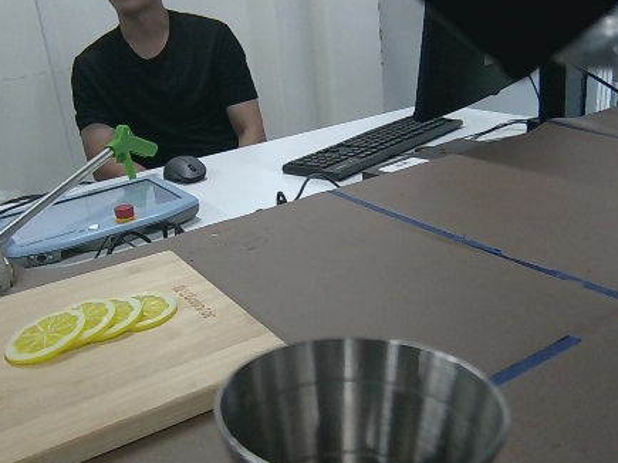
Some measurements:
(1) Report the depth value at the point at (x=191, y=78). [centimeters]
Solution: 172.1
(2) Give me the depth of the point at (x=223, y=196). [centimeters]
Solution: 116.3
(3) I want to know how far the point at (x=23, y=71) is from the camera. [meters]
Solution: 2.316
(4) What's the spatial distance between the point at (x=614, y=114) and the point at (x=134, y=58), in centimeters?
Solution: 116.5
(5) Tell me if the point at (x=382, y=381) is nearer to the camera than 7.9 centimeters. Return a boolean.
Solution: false
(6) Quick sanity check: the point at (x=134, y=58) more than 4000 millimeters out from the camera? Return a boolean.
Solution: false
